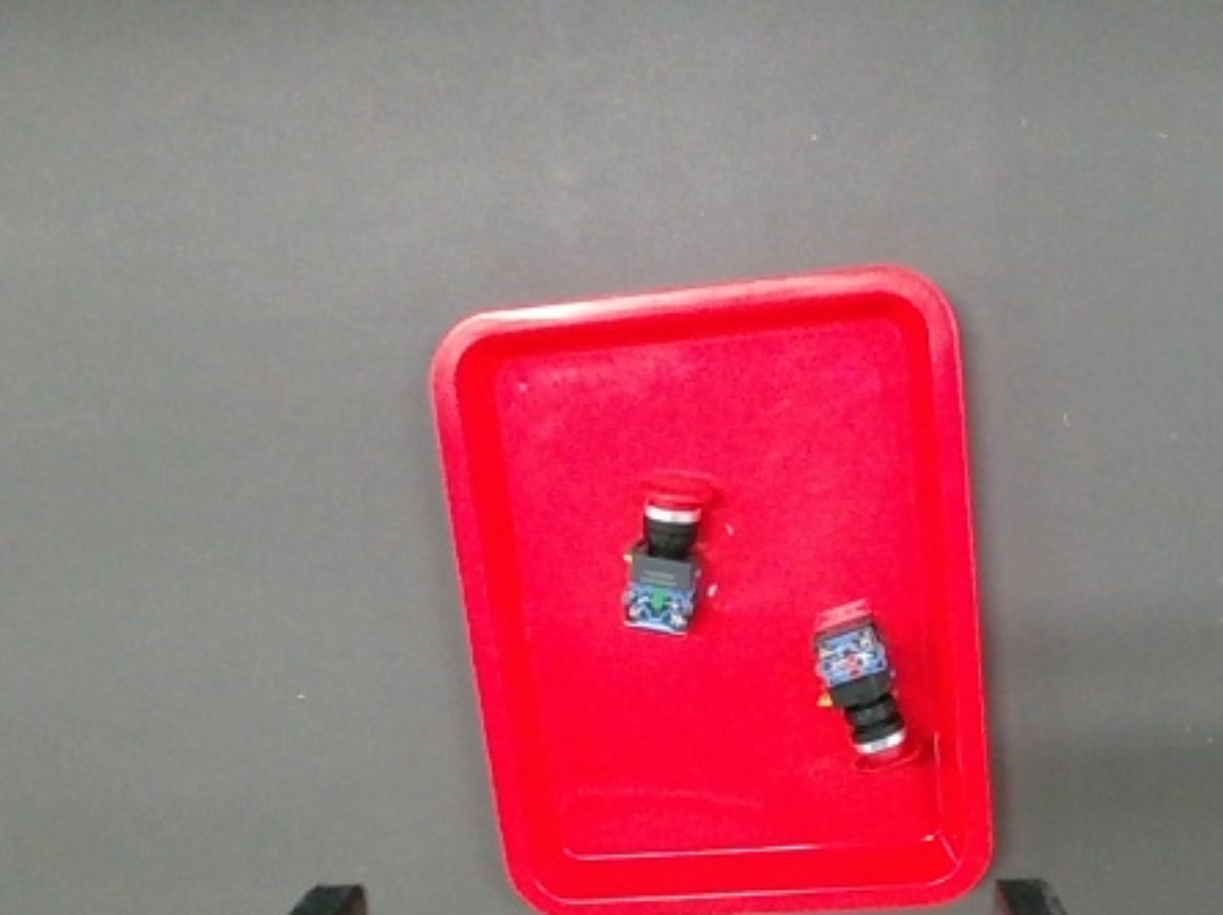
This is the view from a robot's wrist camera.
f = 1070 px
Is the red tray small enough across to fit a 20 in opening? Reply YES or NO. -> YES.
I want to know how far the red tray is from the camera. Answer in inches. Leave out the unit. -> 23.4
